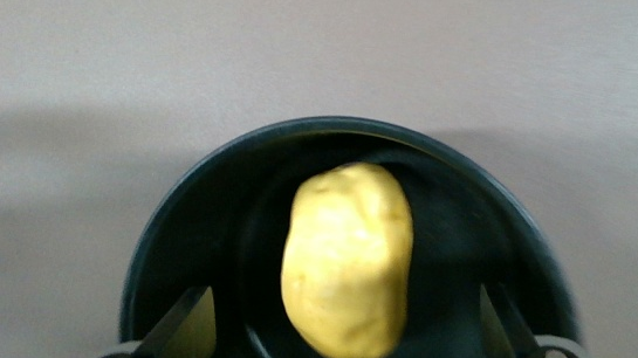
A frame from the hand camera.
| range to the yellow potato at column 347, row 252 (cm) | 17.6 |
| the yellow potato at column 347, row 252 alignment move from the gripper's centerline (cm; count right and up as positive) | [-0.1, 1.0] |
